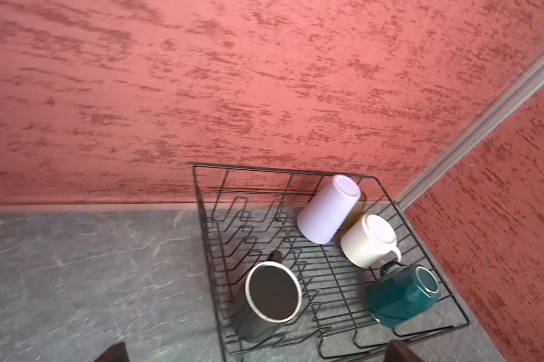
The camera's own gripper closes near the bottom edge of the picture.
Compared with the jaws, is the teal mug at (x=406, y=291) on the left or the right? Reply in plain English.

Right, no doubt.

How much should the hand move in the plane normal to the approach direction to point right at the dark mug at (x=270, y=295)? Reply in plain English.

Go 2.3 centimetres to the right and 16.5 centimetres down.

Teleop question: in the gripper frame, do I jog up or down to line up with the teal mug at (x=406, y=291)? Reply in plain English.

In the gripper frame, pointing straight at the teal mug at (x=406, y=291) requires the gripper to move down.

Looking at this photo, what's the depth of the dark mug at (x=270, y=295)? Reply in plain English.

Somewhere near 34.7 centimetres.

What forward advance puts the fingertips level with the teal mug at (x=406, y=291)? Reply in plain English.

Approximately 27.4 centimetres.

